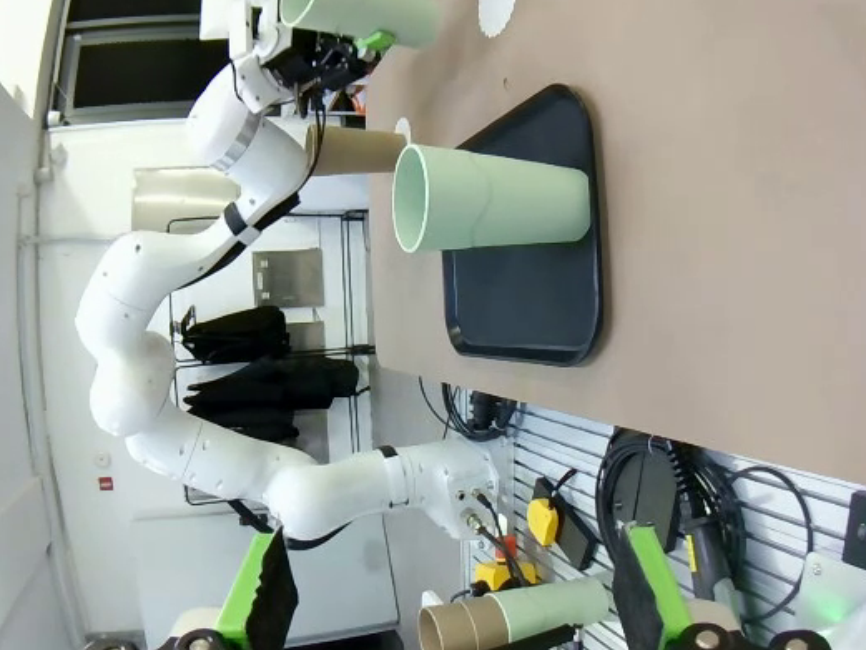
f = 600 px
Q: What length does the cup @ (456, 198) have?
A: Around 0.170 m long.
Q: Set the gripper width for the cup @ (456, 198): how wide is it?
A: About 0.073 m.
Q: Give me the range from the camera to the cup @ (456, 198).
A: Depth: 0.439 m.
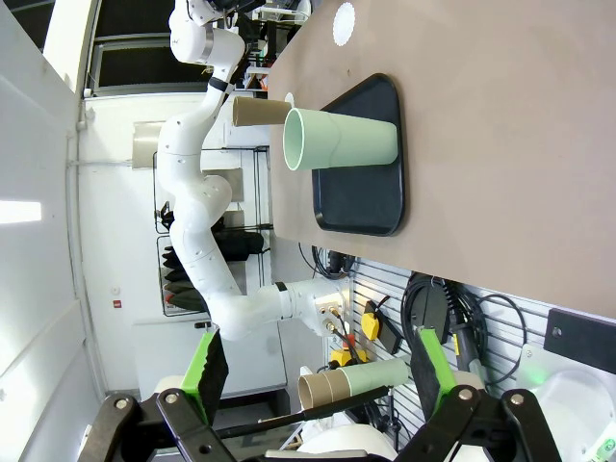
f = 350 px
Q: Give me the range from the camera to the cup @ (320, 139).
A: Depth: 0.439 m.
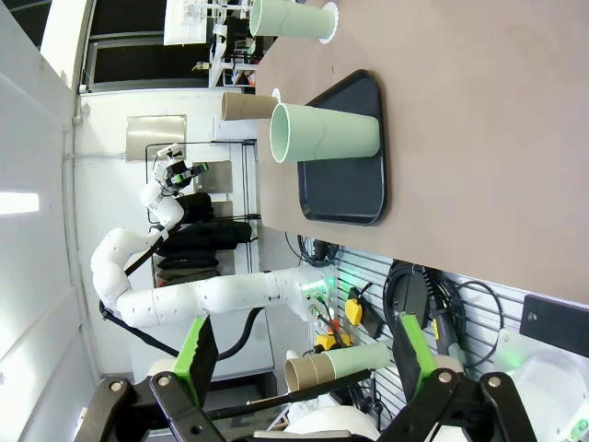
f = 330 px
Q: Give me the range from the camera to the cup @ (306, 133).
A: Depth: 0.441 m.
